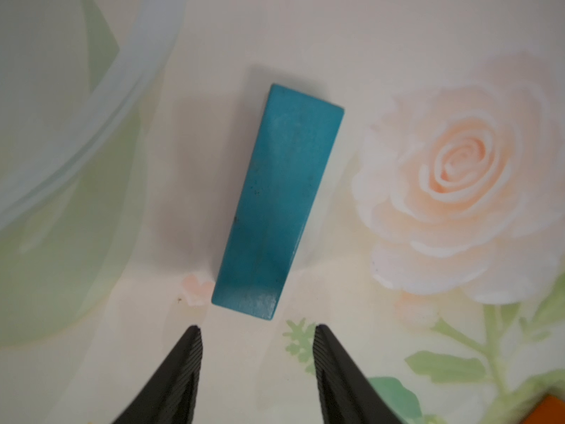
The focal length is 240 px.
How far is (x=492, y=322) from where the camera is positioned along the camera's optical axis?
133 millimetres

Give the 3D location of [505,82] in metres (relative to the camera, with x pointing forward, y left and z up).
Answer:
(0.105, -0.091, 0.050)

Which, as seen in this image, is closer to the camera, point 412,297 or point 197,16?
point 197,16

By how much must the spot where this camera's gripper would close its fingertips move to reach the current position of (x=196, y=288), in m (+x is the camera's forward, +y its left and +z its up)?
(0.023, 0.035, 0.012)

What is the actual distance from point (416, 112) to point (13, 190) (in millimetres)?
184

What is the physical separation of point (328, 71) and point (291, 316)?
10.9 centimetres

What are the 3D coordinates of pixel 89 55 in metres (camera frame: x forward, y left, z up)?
(0.089, 0.080, 0.061)

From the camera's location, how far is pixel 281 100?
0.091m

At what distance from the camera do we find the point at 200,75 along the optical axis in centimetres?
9.4

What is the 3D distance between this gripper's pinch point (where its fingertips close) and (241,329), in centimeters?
3.5

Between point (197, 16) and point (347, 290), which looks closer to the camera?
point (197, 16)

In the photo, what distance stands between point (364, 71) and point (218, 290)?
10.8cm

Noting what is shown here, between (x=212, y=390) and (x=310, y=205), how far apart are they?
4.69 inches

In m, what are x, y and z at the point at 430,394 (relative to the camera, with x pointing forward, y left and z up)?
(0.143, -0.081, -0.095)

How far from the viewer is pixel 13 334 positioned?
11.9cm

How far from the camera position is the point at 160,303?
0.120m

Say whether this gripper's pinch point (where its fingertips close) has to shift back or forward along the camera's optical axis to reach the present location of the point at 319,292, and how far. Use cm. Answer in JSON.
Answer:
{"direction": "forward", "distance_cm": 2.6}

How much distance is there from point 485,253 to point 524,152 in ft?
0.147

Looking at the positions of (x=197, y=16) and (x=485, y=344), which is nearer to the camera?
(x=197, y=16)

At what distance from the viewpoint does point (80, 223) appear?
106mm

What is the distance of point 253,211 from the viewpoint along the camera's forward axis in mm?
101

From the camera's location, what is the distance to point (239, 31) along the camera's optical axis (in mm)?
92

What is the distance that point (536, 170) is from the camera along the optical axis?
0.115 metres

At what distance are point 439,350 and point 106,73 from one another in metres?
0.203

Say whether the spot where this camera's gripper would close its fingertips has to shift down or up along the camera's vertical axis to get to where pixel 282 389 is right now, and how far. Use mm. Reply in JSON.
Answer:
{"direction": "down", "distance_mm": 47}
